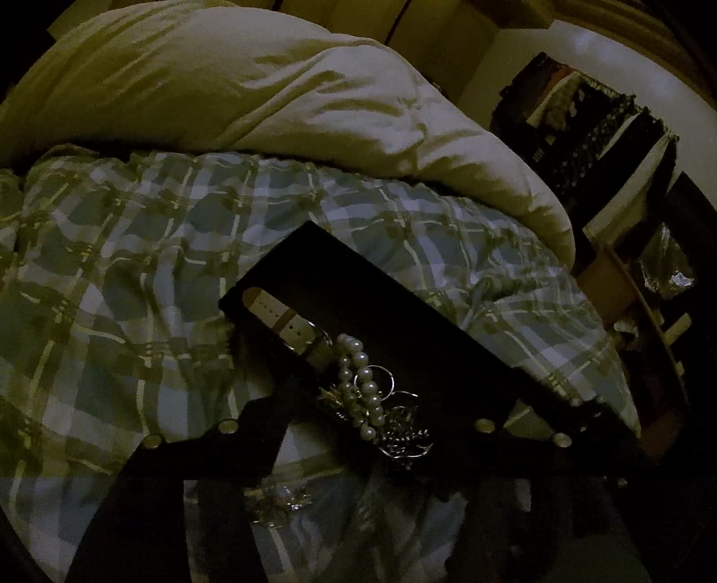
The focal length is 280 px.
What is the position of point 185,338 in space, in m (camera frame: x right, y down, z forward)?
(-0.120, 0.026, 0.164)

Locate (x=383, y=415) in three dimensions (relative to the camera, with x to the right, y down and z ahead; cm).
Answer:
(1.7, 7.6, 17.3)

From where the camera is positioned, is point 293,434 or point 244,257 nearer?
point 293,434

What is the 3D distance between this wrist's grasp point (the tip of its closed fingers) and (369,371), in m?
0.042

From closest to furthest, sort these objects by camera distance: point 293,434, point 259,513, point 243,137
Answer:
point 259,513
point 293,434
point 243,137

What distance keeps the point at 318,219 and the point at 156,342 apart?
0.187 metres

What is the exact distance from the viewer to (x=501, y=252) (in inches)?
15.28

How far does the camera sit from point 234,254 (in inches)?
8.97

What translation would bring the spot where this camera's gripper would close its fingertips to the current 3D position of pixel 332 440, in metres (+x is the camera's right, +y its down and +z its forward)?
(-0.017, 0.056, 0.035)

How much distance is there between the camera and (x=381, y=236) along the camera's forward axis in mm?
261

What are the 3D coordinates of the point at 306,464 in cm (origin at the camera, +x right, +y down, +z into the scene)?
(-3.3, 10.3, 15.1)

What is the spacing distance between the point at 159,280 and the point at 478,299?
0.278 metres

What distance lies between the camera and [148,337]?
0.160 metres

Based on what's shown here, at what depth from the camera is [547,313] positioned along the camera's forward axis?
0.976 feet

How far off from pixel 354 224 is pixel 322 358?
150 mm

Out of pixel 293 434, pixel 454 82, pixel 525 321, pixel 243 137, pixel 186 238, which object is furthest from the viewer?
pixel 454 82

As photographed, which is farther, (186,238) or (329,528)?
(186,238)

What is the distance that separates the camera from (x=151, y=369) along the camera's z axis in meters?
0.143

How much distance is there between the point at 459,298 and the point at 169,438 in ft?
0.840

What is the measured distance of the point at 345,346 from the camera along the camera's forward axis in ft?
0.576

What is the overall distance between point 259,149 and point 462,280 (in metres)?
0.363

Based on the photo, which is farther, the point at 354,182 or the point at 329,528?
the point at 354,182

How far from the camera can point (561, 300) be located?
13.99 inches

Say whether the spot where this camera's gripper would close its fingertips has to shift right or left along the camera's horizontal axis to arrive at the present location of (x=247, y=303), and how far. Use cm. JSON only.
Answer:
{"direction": "left", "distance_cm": 7.0}

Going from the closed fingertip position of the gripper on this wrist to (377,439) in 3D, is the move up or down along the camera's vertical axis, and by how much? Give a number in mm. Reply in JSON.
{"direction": "down", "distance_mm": 56}

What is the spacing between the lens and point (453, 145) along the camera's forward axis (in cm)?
41.5

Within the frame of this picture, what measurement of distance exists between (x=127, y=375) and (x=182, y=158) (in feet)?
1.030
